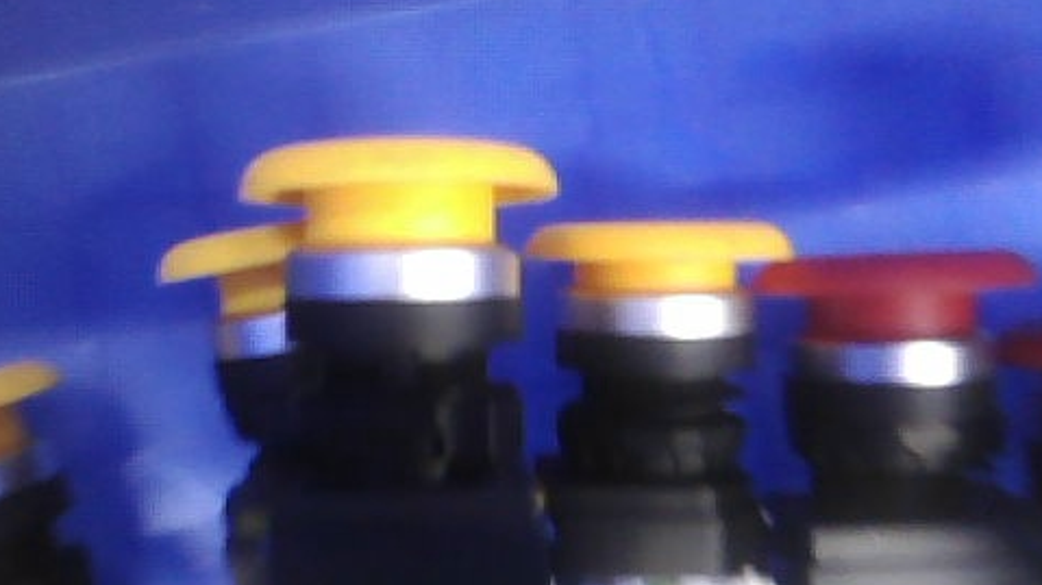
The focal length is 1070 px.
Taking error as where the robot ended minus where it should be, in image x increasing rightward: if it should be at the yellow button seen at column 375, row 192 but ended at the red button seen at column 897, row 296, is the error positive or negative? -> positive
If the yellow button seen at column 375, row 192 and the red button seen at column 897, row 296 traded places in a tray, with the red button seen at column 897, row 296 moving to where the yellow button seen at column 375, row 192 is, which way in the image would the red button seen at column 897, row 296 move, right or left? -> left
